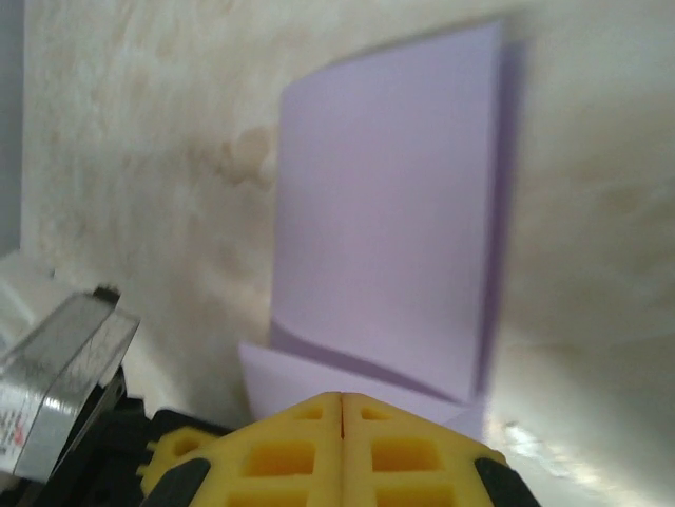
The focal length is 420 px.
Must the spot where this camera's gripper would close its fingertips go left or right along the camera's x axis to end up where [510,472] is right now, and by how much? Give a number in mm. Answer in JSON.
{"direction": "right", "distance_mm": 25}

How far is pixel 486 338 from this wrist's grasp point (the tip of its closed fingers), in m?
0.050

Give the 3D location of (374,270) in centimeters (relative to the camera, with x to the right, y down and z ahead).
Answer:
(1.3, 0.4, 14.5)

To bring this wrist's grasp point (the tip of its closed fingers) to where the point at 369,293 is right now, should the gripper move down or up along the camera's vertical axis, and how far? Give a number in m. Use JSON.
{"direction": "up", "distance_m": 0.023}

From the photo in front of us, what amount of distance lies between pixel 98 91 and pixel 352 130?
28.8 cm

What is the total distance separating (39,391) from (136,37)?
257 mm

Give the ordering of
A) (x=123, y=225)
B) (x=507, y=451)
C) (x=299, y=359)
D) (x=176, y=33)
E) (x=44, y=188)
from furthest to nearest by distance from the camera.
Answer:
(x=44, y=188) > (x=123, y=225) > (x=176, y=33) > (x=299, y=359) > (x=507, y=451)

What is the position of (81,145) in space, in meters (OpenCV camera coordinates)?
(-0.230, -0.101, 0.370)

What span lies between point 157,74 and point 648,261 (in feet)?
0.900

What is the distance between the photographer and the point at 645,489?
9.4 cm

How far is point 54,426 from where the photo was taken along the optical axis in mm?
117

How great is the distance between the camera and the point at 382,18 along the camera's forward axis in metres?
0.140

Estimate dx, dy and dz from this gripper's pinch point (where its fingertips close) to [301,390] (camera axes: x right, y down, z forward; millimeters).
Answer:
(-16, 20, 79)

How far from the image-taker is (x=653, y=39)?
90 mm

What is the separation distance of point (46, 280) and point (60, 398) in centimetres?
4.4

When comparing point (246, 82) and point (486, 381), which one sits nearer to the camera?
point (486, 381)

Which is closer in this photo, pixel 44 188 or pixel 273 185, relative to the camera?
pixel 273 185

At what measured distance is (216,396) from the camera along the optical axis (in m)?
0.221

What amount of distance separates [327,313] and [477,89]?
0.093m

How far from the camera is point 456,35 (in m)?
0.122

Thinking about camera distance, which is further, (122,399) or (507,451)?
(122,399)

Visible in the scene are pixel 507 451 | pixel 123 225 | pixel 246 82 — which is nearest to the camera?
pixel 507 451

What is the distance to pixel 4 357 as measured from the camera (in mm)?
109

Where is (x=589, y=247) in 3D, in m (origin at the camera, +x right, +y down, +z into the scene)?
(0.061, -0.003, 0.100)

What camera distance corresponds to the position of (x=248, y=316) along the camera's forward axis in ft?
0.652

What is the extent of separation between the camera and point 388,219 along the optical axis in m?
0.141

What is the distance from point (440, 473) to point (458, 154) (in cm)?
9.0
